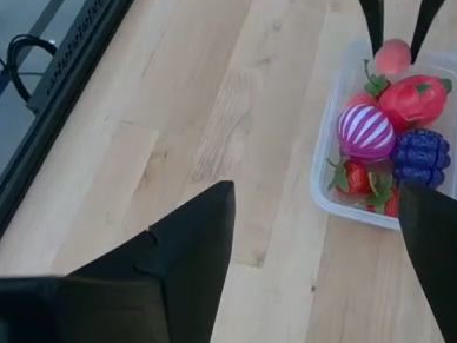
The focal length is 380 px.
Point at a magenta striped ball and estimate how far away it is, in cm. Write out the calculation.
Location: (366, 137)
Opposite edges: (337, 133), (393, 133)
Apparent size = 393 - 337 = 56 px
True size ~ 4.8 cm
Distance from the camera = focal length * true size / apparent size = 380 * 4.8 / 56 = 32.6 cm
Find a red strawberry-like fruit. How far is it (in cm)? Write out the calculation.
Location: (350, 182)
Opposite edges: (348, 160), (350, 195)
Apparent size = sqrt((350 - 348)**2 + (195 - 160)**2) = 35 px
True size ~ 3.0 cm
Distance from the camera = focal length * true size / apparent size = 380 * 3.0 / 35 = 32.6 cm
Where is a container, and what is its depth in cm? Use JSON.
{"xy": [439, 64], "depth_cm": 35.6}
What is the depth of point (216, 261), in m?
0.085
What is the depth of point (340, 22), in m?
0.450
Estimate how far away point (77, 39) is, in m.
0.475
